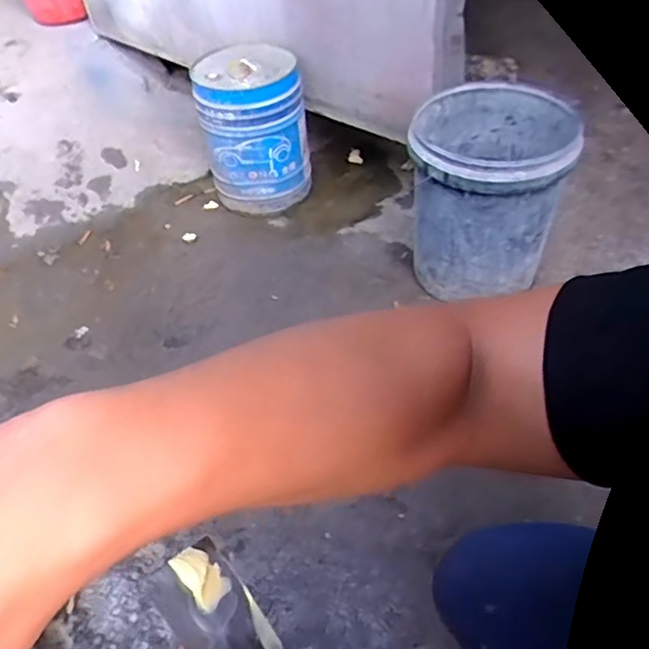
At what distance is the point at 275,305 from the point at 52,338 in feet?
1.699

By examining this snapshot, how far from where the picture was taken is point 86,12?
81.18 inches

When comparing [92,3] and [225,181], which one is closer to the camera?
[225,181]

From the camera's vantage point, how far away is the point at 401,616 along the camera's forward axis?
0.852 m

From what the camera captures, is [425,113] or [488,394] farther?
[425,113]

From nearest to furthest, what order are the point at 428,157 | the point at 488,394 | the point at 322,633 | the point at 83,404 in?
the point at 83,404 → the point at 488,394 → the point at 322,633 → the point at 428,157

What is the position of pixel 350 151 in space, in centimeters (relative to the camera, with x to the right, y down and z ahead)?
(7.7, -50.5, 170.4)

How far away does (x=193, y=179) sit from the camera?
66.06 inches

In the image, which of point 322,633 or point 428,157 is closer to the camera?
point 322,633

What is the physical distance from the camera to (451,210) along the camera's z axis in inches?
43.54

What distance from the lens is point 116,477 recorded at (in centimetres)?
18.0

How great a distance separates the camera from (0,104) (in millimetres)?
1881

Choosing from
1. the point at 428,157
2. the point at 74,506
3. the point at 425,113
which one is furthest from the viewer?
the point at 425,113

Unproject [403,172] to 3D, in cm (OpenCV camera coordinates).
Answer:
(23.2, -44.8, 171.5)

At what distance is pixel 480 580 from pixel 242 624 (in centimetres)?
32.6

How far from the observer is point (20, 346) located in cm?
130.6

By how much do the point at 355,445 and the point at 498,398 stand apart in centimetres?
8.0

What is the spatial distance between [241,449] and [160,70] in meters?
2.190

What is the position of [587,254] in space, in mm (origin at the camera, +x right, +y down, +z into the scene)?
(597, -158, 1320)

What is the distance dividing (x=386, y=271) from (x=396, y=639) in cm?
80.0

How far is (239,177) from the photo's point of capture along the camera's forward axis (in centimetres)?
149.7

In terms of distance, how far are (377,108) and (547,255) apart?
53.6 cm

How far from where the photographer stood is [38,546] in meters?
0.164
